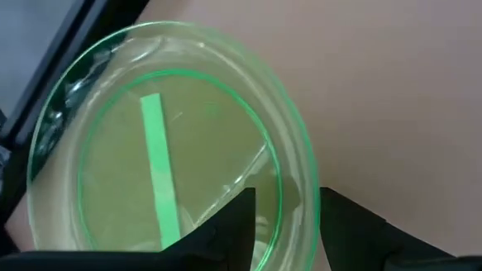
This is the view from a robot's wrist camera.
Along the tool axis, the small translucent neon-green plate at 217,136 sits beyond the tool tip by 0.023 metres.
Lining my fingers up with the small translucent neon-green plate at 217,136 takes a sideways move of 0.030 metres left.
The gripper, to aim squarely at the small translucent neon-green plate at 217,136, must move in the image up.
